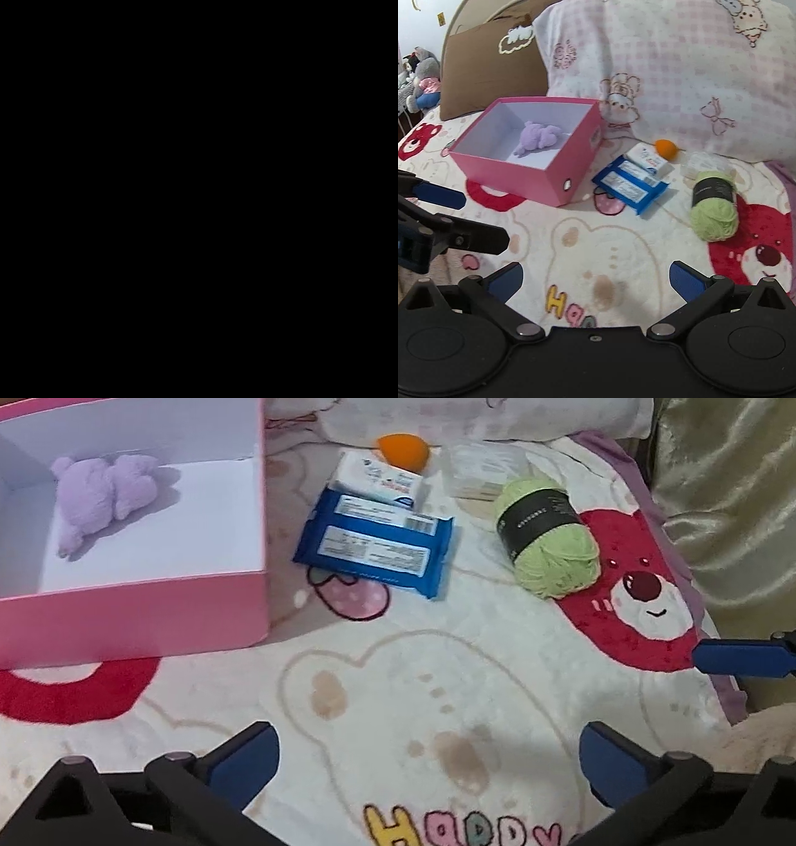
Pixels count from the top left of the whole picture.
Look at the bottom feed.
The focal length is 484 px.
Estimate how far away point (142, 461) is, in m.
0.375
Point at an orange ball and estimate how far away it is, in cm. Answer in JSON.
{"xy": [403, 451], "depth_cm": 46.4}
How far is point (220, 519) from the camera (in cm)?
40.2
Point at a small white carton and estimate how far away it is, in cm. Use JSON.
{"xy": [381, 478], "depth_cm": 45.0}
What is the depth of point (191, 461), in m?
0.419
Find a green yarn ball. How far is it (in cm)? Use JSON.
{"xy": [552, 540], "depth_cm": 40.5}
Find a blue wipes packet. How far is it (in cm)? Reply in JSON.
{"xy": [377, 543], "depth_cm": 41.6}
